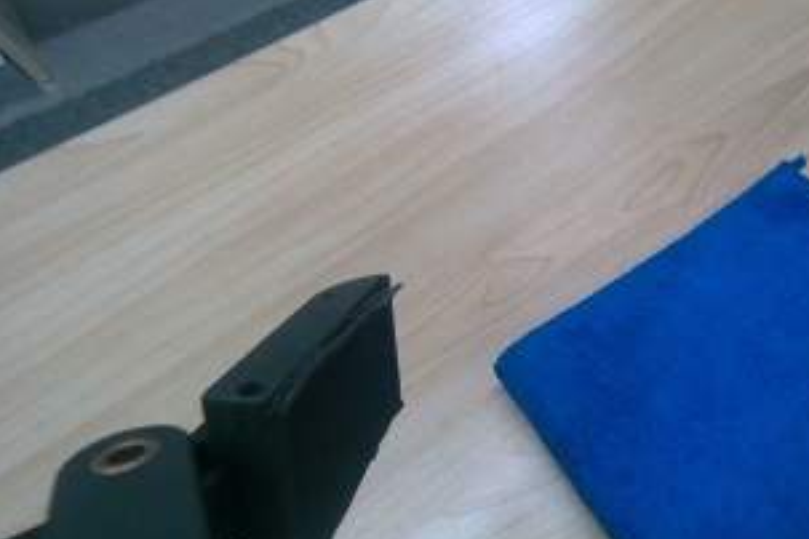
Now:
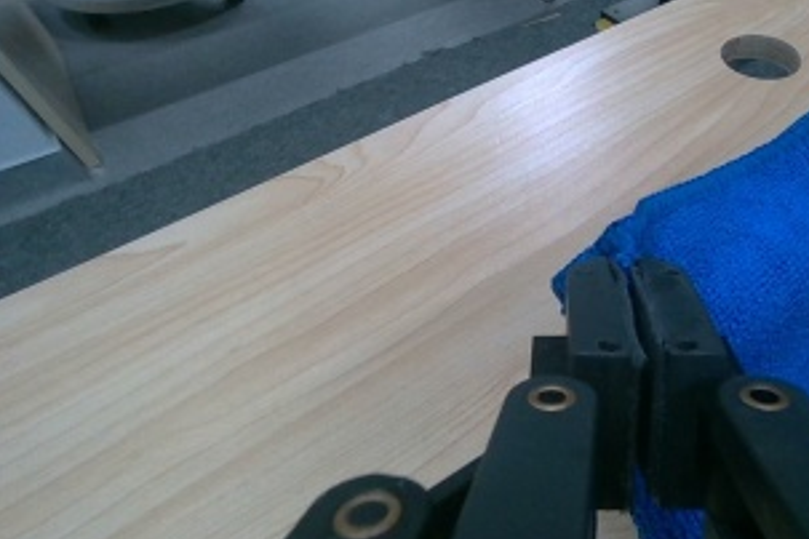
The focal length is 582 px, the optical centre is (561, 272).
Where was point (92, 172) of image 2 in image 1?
[42, 87]
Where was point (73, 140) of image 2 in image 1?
[17, 53]
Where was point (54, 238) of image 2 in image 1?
[13, 159]
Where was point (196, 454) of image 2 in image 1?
[177, 336]
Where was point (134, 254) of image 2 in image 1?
[91, 145]
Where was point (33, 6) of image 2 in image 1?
out of view
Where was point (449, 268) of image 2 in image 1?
[422, 149]
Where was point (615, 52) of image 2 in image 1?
out of view
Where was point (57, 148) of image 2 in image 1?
[1, 62]
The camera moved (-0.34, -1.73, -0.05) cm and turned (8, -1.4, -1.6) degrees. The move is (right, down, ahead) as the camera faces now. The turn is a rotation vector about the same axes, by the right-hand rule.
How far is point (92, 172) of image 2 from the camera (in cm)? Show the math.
Match in image 1: (42, 87)
Lens distortion: small
With the camera's turn undone = (42, 87) rotated by (-8, 1.4, 1.6) degrees = (88, 163)
Shift in y = 163 - 172 = -9 px, too small to triangulate
Depth ~ 115.2 cm
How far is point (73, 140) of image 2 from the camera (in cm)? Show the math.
Match in image 1: (17, 53)
Lens distortion: small
With the camera's turn undone = (17, 53) rotated by (-8, 1.4, 1.6) degrees = (70, 132)
Shift in y = 132 - 140 = -8 px, too small to triangulate
Depth ~ 111.3 cm
